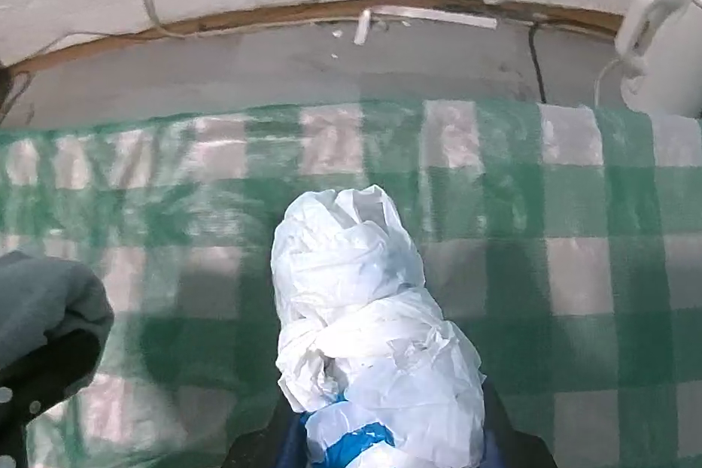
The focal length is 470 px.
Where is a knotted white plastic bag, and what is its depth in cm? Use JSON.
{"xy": [385, 378], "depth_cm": 9.4}
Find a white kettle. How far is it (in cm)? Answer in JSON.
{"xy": [686, 25], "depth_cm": 42.3}
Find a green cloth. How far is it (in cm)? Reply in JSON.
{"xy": [644, 279], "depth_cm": 19.4}
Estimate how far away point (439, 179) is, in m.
0.209
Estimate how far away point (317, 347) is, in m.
0.099
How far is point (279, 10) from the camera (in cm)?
72.4
